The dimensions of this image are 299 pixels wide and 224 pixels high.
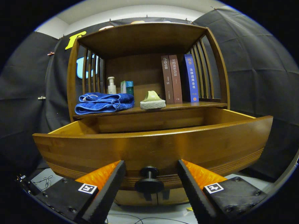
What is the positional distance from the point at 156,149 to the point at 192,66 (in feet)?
1.497

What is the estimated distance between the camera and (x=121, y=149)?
13.4cm

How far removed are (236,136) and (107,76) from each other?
693 millimetres

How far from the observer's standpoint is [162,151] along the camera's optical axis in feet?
0.437

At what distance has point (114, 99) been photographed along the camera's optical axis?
32.5cm

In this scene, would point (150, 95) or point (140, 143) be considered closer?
point (140, 143)

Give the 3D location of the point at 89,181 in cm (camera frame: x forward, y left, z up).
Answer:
(7.4, 6.0, -7.6)

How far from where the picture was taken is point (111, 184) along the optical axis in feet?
0.245

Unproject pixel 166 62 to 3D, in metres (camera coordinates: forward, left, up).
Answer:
(0.452, -0.077, 0.263)

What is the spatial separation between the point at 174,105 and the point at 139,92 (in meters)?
0.338

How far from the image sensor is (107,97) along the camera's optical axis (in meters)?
0.329

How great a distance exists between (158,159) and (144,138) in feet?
0.132

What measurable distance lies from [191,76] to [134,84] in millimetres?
328

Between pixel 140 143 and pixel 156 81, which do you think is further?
pixel 156 81

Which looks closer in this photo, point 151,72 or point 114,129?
point 114,129

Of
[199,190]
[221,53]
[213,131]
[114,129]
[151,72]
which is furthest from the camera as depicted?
[151,72]

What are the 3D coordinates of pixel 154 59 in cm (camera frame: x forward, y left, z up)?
(60.3, -2.8, 36.8)

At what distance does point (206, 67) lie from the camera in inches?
16.45

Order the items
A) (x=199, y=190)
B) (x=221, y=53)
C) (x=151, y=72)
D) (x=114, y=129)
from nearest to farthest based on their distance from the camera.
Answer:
(x=199, y=190) < (x=221, y=53) < (x=114, y=129) < (x=151, y=72)

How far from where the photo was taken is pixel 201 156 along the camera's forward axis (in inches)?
5.30

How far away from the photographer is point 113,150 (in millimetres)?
134

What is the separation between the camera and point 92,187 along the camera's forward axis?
5.8cm

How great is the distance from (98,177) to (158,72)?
2.092 feet
